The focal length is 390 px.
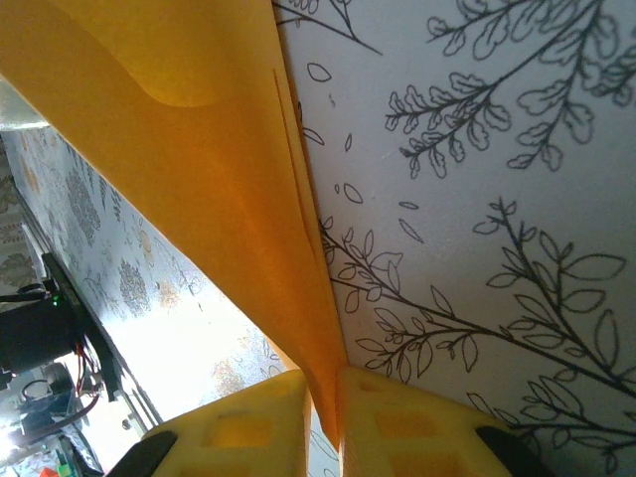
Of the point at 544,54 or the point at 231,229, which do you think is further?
the point at 231,229

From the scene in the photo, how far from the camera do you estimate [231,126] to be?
85 mm

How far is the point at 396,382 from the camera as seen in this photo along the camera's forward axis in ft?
0.262

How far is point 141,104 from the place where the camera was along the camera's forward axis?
0.087 m

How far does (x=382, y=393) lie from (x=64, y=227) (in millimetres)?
349

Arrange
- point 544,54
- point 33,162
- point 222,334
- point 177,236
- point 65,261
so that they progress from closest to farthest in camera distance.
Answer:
1. point 544,54
2. point 177,236
3. point 222,334
4. point 33,162
5. point 65,261

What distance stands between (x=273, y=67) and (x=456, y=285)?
55 mm

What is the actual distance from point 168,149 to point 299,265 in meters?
0.040

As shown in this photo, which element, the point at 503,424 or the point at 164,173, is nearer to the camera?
the point at 503,424

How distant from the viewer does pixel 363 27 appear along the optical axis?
0.208 feet

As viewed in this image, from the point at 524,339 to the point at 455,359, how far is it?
1.4cm

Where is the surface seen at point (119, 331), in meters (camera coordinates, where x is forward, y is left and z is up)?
(0.280, 0.146, -0.068)

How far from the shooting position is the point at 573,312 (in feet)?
0.170

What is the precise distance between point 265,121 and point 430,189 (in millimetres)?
39

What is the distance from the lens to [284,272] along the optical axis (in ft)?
0.288

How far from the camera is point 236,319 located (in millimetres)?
130

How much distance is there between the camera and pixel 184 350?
7.11 inches

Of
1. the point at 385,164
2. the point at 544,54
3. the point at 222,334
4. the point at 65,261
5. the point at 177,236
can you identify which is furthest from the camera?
the point at 65,261

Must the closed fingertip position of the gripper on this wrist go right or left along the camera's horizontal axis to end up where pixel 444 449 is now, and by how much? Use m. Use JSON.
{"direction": "right", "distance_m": 0.018}

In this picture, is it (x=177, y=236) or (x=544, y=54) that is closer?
(x=544, y=54)

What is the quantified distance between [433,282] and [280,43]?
0.183 feet

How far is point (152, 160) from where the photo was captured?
86 mm

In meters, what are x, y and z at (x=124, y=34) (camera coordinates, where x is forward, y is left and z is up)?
(0.084, 0.043, 0.045)

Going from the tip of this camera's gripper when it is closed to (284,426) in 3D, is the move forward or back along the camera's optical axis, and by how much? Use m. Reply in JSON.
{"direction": "back", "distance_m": 0.028}

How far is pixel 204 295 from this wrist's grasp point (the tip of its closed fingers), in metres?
0.069

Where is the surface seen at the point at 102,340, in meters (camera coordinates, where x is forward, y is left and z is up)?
(0.345, 0.196, -0.092)

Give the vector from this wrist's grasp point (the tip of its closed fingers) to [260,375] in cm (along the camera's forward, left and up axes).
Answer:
(3.4, 2.1, -0.9)
